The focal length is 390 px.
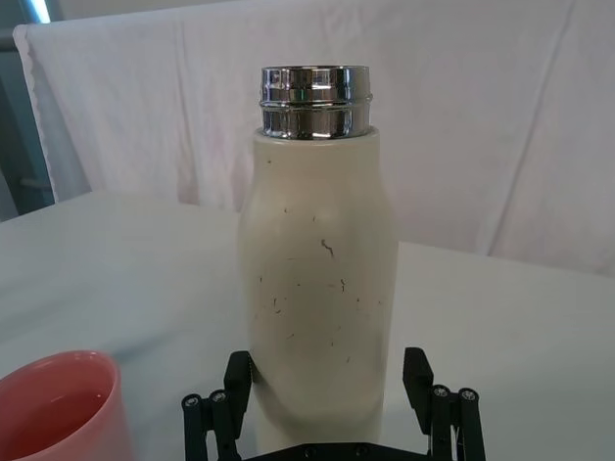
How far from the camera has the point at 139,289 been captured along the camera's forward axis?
0.431 m

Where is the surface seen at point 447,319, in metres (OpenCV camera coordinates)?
(0.132, 0.084, 0.361)

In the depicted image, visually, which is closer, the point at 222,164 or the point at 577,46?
the point at 577,46

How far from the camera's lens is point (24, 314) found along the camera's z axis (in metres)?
0.392

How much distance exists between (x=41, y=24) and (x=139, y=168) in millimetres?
318

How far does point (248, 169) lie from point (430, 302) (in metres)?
0.377

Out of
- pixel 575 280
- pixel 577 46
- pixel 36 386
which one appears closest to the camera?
pixel 36 386

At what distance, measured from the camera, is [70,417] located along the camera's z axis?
0.213 metres

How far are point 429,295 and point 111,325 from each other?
1.048 ft

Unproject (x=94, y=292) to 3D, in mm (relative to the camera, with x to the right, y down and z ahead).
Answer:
(-236, 69, 428)

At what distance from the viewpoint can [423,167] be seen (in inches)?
19.79

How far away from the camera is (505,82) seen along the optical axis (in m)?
0.426

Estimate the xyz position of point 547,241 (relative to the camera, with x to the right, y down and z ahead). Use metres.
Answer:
(0.295, 0.013, 0.465)

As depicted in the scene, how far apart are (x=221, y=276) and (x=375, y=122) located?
0.280 m

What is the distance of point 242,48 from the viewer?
56.5cm

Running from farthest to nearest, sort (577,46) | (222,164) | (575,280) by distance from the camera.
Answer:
(222,164) > (575,280) > (577,46)

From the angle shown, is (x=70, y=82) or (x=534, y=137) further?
(x=70, y=82)

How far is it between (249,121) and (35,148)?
0.733 metres

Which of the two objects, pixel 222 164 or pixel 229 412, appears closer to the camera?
pixel 229 412

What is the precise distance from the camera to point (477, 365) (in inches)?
11.97

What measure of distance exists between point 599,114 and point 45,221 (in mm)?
782

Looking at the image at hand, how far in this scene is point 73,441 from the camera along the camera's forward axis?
16.5cm

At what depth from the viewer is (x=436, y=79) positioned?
0.458 metres
